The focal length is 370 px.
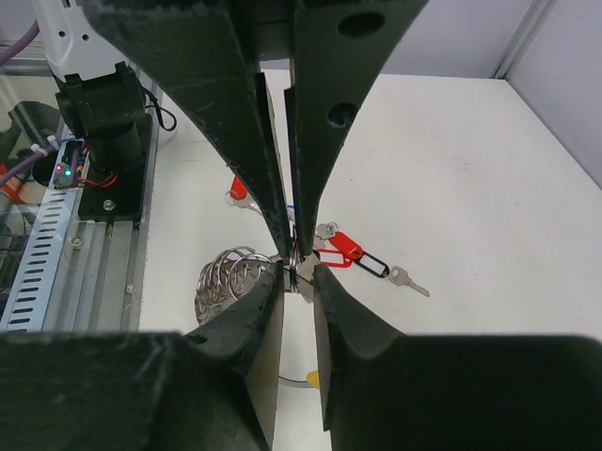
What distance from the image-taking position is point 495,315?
428mm

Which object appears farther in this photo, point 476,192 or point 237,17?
point 476,192

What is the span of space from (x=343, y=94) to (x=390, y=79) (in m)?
0.712

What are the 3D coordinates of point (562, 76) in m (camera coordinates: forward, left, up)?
(0.691, -0.495, 0.289)

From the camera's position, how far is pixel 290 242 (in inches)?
5.76

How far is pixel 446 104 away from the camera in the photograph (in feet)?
2.277

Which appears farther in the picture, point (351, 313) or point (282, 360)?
point (282, 360)

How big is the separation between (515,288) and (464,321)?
9.6cm

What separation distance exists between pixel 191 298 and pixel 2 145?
0.417 metres

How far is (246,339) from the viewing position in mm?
74

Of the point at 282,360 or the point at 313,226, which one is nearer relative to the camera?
the point at 313,226

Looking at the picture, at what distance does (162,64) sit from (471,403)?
2.79 inches

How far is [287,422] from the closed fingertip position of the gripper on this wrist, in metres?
0.240

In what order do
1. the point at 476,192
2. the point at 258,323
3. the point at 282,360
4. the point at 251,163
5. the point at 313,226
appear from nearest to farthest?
the point at 258,323
the point at 251,163
the point at 313,226
the point at 282,360
the point at 476,192

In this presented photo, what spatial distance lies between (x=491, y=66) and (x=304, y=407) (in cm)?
83.9

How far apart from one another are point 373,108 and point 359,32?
626mm

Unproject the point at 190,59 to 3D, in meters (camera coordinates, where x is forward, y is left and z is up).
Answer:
(0.067, 0.021, 0.031)

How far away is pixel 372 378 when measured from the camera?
1.78 inches

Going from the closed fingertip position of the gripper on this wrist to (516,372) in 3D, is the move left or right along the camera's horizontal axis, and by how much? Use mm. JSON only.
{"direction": "right", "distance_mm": 20}

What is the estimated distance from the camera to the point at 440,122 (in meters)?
0.656

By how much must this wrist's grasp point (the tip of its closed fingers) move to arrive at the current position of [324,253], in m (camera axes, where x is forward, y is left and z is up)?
(0.293, -0.029, -0.013)

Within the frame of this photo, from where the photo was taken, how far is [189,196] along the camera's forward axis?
472 millimetres

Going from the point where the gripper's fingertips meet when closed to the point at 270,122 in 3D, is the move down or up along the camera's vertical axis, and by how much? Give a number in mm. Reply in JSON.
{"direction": "up", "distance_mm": 46}

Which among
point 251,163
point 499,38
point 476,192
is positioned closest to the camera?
point 251,163

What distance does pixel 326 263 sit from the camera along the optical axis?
436mm

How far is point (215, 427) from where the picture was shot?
0.150ft

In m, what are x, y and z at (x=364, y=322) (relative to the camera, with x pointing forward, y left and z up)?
(0.087, -0.015, -0.022)
